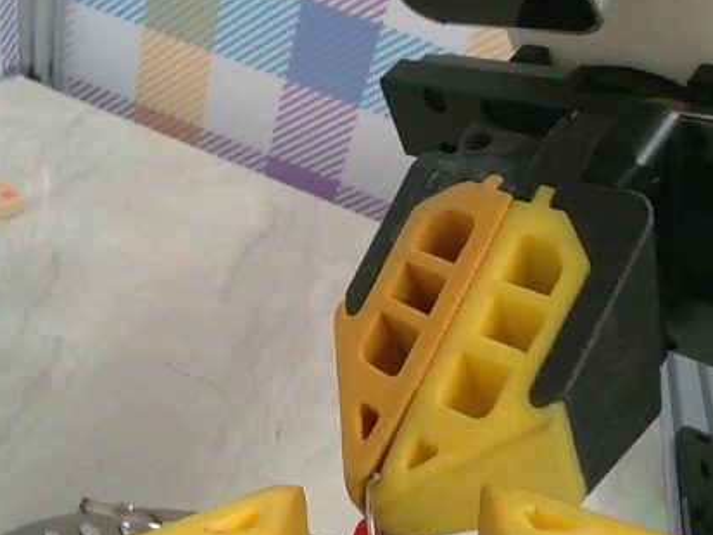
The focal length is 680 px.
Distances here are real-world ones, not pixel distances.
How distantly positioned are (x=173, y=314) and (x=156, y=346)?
0.035 m

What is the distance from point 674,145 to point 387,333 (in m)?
0.063

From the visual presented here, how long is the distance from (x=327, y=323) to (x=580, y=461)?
39.8cm

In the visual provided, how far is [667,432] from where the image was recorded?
1.656 feet

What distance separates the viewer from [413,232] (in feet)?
0.435

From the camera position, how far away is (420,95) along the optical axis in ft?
0.508

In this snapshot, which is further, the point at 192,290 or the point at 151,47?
the point at 151,47

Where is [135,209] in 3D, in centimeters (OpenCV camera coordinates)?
(-18.5, -4.8, 57.6)

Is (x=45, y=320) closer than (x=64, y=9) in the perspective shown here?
Yes

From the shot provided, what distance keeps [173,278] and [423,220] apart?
406mm

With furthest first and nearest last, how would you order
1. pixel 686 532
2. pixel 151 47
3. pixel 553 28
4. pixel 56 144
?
pixel 151 47
pixel 56 144
pixel 686 532
pixel 553 28

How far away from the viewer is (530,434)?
0.348 feet

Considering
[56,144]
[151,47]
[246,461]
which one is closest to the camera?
[246,461]

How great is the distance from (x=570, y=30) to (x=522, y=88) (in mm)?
33

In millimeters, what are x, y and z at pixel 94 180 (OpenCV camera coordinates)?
(-228, -76, 600)

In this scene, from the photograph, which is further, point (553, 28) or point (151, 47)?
point (151, 47)

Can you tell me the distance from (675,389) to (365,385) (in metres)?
0.509

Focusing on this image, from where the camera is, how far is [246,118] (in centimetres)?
76.9

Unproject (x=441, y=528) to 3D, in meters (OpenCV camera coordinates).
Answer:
(0.015, 0.046, 0.119)

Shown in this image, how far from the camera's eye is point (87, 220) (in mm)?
545

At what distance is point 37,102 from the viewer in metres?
0.703

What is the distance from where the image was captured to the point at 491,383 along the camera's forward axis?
0.117 metres

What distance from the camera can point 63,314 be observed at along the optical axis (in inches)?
17.60
